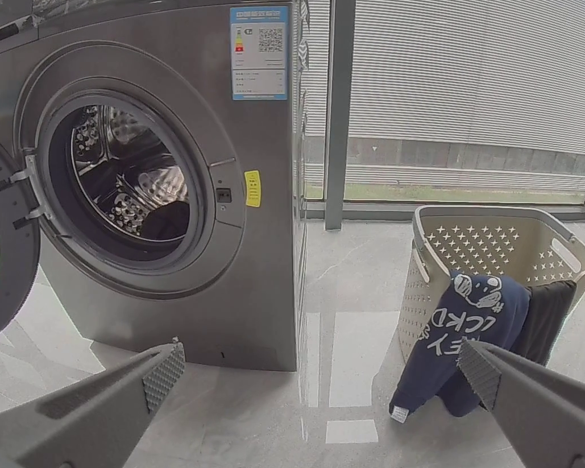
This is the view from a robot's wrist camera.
1. What's the range from the camera to point (262,368) (m)? Number only.
0.661
2. What's the range from the camera to point (468,161) (m)? Number only.
1.139
3. What's the range from the camera to point (439,266) (m)? Number only.
0.452
4. What's the range from the camera to point (415,394) (m)? Number only.
0.508
5. What's the range from the camera to point (344,356) (m)? Number only.
0.710
6. What's the range from the camera to point (365,133) (m)? Number only.
1.110
7. How far away does point (402,340) sit from the point where this was shot (m)? Number only.
0.692
